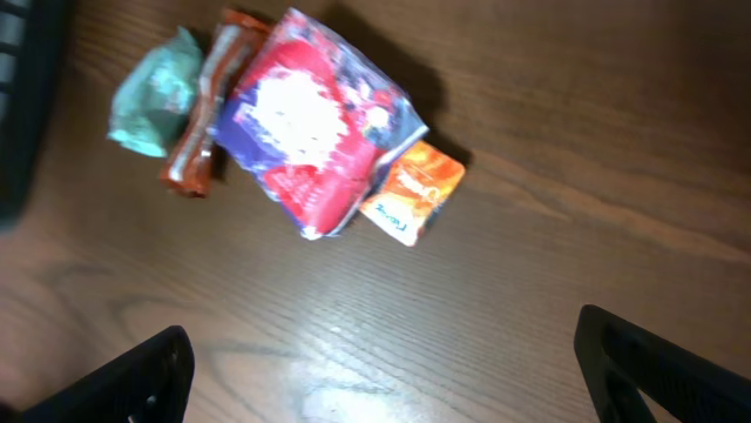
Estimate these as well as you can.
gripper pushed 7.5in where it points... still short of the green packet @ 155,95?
yes
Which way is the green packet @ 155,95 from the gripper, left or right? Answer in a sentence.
The side of the gripper that the green packet @ 155,95 is on is the left.
